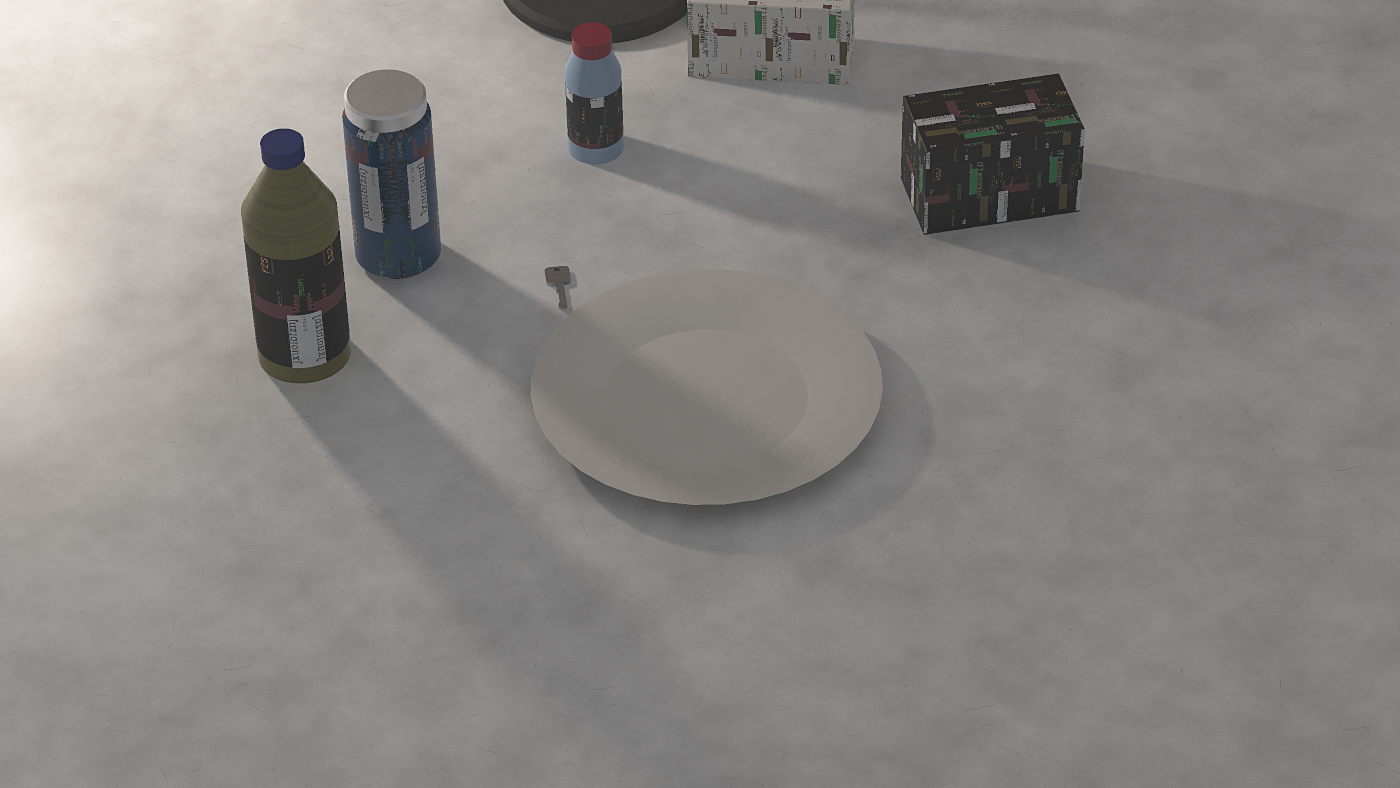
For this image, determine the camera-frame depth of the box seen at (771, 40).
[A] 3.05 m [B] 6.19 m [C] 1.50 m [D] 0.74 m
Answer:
A
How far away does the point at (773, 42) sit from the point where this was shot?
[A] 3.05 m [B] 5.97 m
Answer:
A
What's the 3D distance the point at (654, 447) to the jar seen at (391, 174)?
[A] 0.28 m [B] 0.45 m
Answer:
A
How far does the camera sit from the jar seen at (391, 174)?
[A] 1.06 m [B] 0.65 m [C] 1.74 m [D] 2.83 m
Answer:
D
